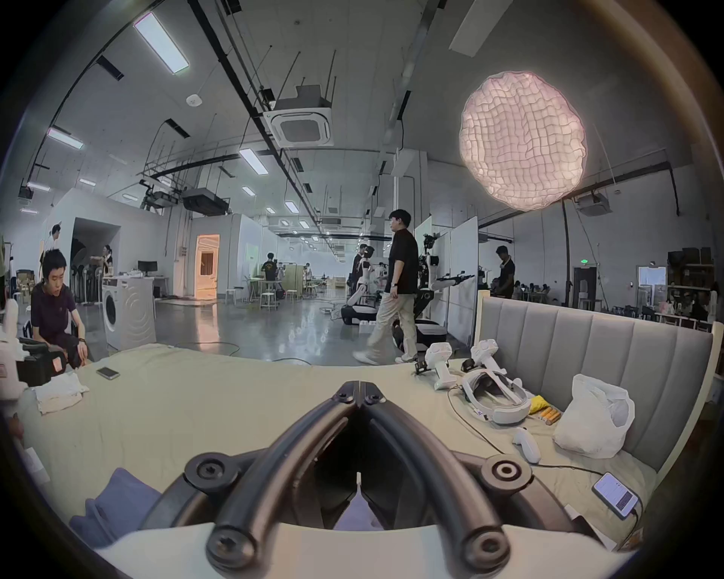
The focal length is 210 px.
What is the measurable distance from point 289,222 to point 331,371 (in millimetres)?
7128

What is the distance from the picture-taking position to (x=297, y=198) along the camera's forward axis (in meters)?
6.770

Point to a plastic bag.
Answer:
[595, 420]

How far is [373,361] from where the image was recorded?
2290 millimetres

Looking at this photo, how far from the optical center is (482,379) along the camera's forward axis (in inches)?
27.03

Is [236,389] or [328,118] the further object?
[328,118]

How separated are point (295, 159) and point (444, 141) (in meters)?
4.579

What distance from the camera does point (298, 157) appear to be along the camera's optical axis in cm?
579.8

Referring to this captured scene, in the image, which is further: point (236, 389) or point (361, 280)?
point (361, 280)

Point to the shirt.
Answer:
(118,506)

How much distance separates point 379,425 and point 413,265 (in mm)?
2228

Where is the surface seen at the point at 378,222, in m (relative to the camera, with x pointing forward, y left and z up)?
(7.057, -0.536, 2.297)

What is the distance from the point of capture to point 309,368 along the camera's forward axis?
3.095ft

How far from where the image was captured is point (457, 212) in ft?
20.822

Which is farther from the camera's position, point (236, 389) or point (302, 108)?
point (302, 108)

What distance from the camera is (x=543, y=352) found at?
58.8cm

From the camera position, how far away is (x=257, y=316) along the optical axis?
14.186 feet

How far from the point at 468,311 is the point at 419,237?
215.0 centimetres

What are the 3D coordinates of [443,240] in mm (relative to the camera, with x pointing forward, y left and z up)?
(3613, -1456, 893)
